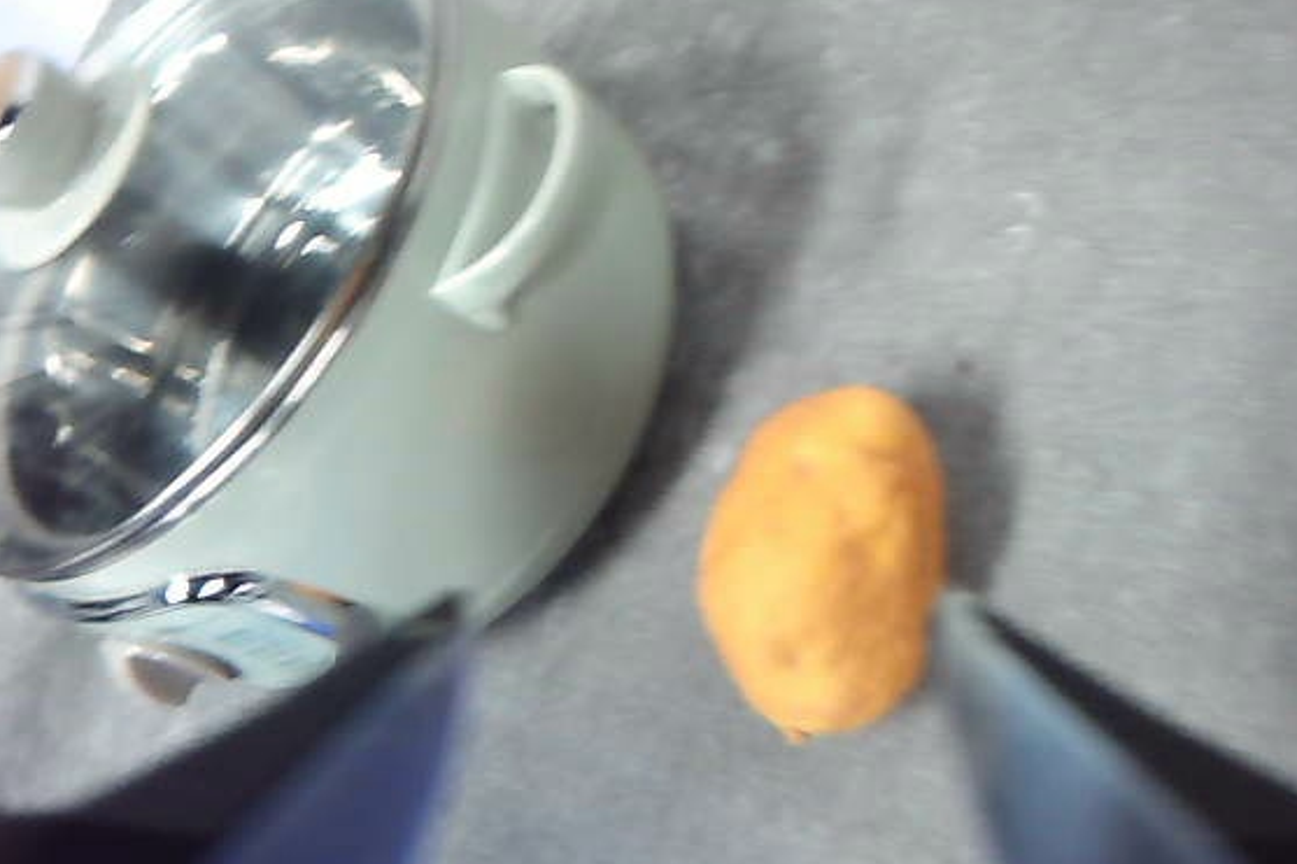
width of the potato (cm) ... 6.7
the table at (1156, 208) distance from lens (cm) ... 31.3
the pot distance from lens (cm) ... 28.3
